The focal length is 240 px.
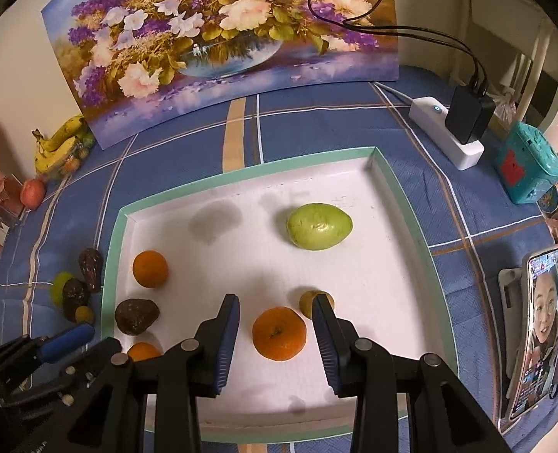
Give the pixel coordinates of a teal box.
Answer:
[530,168]

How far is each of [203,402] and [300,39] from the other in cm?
46.6

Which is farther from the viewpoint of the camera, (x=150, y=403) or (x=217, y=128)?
(x=217, y=128)

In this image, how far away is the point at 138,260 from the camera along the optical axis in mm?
192

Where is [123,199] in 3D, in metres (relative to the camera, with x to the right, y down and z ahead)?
(-0.217, -0.040, 0.279)

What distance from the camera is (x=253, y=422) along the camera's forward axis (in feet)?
0.46

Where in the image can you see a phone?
[541, 330]

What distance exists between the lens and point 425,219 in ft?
0.66

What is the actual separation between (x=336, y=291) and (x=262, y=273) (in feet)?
0.21

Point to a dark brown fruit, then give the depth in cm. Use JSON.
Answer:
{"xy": [135, 316], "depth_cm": 16.7}

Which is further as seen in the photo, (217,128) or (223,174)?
(217,128)

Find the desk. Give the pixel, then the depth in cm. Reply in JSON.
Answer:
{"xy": [409, 136], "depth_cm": 25.9}

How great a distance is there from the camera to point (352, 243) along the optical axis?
7.92 inches

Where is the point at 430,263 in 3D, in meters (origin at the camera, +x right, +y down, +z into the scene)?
(0.118, 0.027, 0.155)

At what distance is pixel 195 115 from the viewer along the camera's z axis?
351 mm

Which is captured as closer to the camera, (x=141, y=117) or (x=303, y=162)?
(x=303, y=162)

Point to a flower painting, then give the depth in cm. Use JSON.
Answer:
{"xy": [217, 44], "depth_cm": 27.7}

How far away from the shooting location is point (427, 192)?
21.2 cm

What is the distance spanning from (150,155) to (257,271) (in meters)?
0.26

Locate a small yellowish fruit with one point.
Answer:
[310,300]

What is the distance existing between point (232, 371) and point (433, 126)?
0.35 metres

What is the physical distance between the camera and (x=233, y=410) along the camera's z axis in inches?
5.73

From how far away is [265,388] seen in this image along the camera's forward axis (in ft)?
0.50
